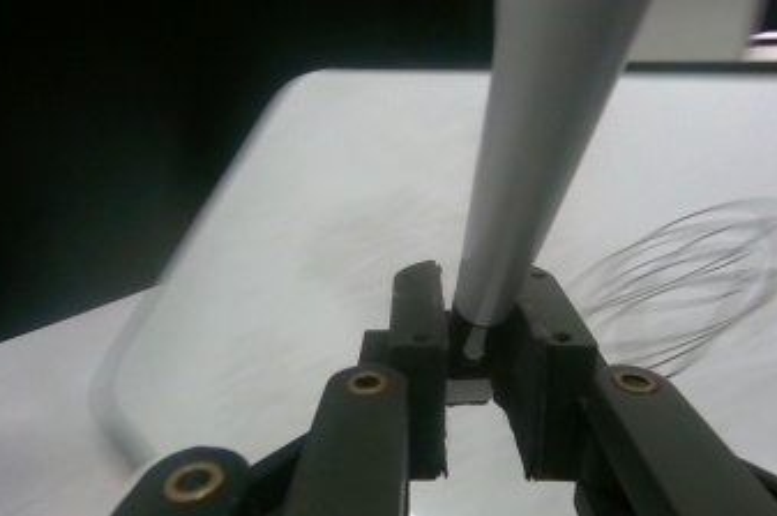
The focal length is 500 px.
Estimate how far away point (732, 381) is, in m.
0.168
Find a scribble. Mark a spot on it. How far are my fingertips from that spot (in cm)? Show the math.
Where the fingertips would meet: pixel (464, 314), depth: about 11.2 cm
Scribble: pixel (699, 275), depth: about 18.8 cm
Forward = object depth - fingertip depth = 18.8 - 11.2 = 7.6 cm
Right of the fingertips: about 9.5 cm
Down from the fingertips: about -0.9 cm
Straight-line distance = sqrt(forward^2 + right^2 + down^2) = sqrt(7.6^2 + 9.5^2 + (-0.9)^2) = 12.2 cm
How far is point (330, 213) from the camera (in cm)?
31.1
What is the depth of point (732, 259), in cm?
18.5
